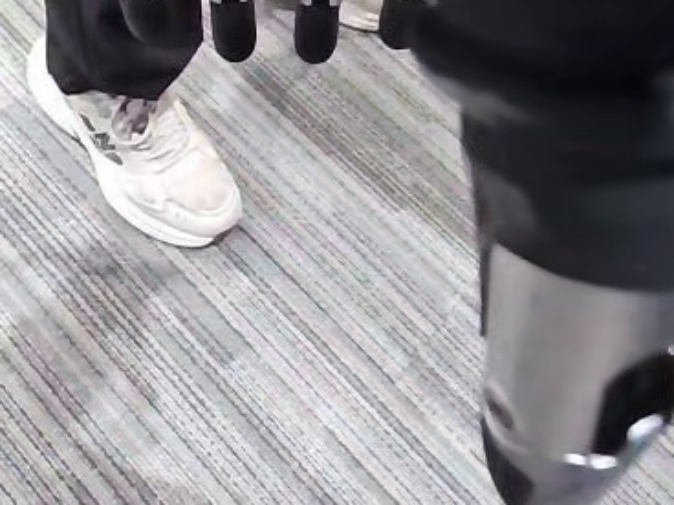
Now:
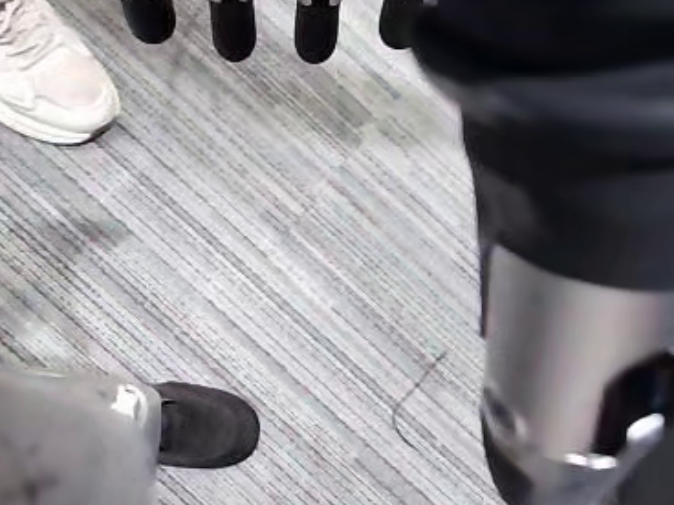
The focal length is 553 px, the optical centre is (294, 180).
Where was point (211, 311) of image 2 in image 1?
[332, 444]
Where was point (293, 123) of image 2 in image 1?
[420, 230]
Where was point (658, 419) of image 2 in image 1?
on the gripper
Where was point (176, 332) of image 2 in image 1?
[294, 466]
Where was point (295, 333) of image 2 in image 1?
[428, 478]
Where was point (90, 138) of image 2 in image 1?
[212, 241]
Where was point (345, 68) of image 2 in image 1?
hidden
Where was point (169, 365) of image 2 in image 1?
out of view
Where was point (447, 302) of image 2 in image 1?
hidden
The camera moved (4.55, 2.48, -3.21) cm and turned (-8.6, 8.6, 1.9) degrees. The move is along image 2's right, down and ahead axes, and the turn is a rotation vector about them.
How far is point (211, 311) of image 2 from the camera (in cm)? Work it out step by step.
Same point in image 1: (332, 444)
Lens distortion: small
With the camera's turn undone = (332, 444) rotated by (8.6, -8.6, -1.9) degrees = (256, 348)
Disparity in x = 256 − 211 = 45 px
Pixels from centre = 256 − 294 = -38 px
Depth = (focal length × move right − pixels from centre × move ahead) / disparity = (553 × 4.55 − (-38) × (-3.21)) / 45 = (2516.15 − 121.98) / 45 = 2394.17 / 45 = 53.2 cm
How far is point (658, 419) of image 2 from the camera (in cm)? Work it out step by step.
Same point in image 1: it moves with the camera, so can't triangulate
Estimated depth ≈ 8.5 cm
